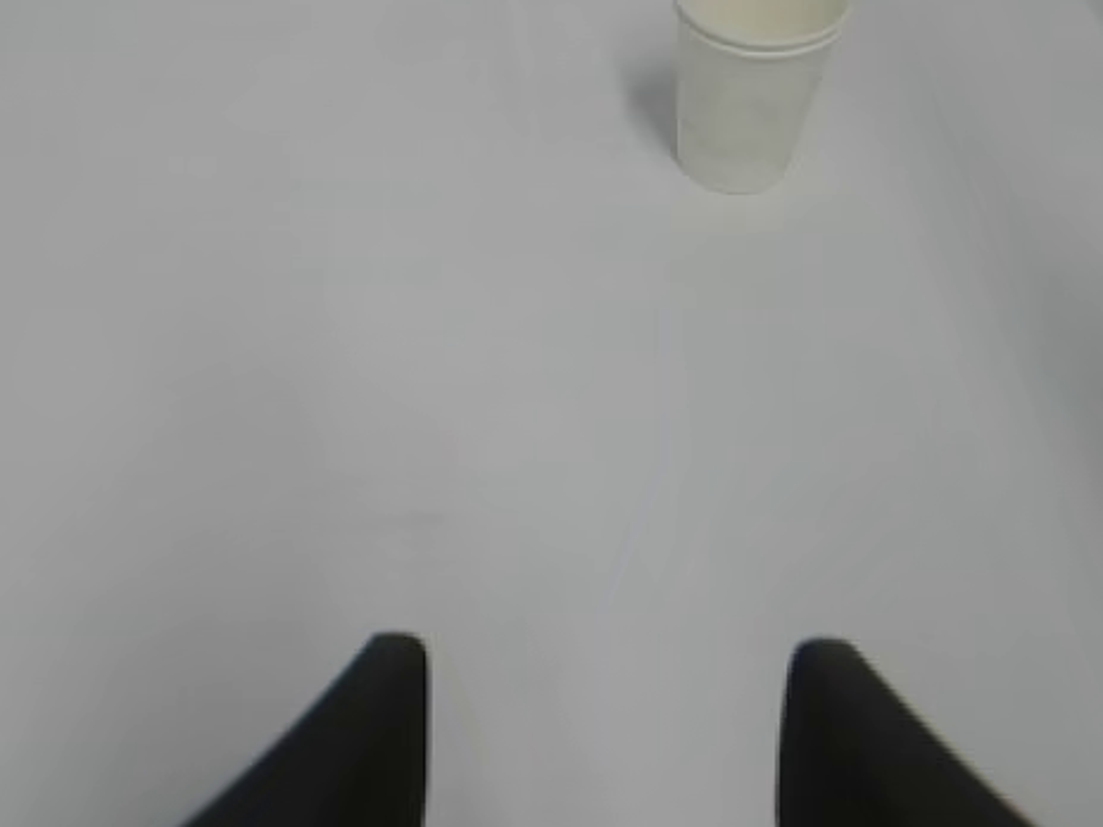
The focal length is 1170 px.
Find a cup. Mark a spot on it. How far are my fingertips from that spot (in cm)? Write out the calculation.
Where the fingertips would meet: pixel (616, 692), depth ≈ 12.0 cm
Cup: pixel (761, 8), depth ≈ 50.7 cm
Forward = object depth − fingertip depth = 50.7 − 12.0 = 38.7 cm
Right of the fingertips ≈ 7.0 cm
Down from the fingertips ≈ -19.4 cm
Total distance = √(forward² + right² + down²) = √(38.7² + 7.0² + (-19.4)²) = 43.9 cm
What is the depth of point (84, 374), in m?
0.44
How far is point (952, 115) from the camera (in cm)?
55.0
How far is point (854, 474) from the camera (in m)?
0.42
